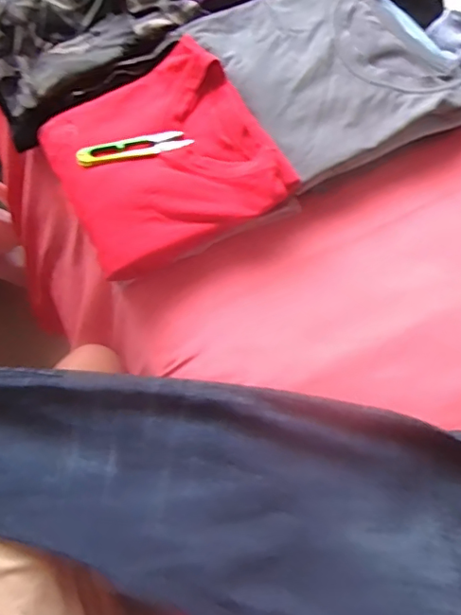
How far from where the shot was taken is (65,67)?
618 mm

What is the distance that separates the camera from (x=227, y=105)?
0.582 meters

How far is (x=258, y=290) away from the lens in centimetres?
57.8

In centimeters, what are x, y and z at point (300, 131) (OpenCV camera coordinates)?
(7.6, -19.3, 59.1)

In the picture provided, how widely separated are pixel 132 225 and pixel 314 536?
1.068 ft

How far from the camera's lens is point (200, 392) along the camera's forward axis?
1.723ft

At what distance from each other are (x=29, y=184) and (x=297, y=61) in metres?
0.410

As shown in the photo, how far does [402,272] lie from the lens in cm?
58.9

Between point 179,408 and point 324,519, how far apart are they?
0.158 meters

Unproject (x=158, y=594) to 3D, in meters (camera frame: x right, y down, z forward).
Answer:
(-0.063, 0.245, 0.493)

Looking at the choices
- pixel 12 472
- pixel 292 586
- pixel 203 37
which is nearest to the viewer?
pixel 292 586

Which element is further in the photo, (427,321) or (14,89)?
(14,89)

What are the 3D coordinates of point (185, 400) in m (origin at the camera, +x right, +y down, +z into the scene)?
(-0.044, 0.088, 0.531)

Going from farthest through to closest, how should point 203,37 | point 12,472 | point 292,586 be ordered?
point 203,37 > point 12,472 > point 292,586

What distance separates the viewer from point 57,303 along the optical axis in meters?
0.811

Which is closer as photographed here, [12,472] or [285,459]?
[285,459]

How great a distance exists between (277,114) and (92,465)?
1.370 feet

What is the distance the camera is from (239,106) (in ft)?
1.897

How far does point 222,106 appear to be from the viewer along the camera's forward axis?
0.583m

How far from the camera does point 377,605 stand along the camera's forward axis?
0.460 metres

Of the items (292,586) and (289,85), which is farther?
(289,85)

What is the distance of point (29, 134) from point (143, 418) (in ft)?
1.239

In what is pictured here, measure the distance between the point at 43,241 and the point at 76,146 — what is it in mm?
255
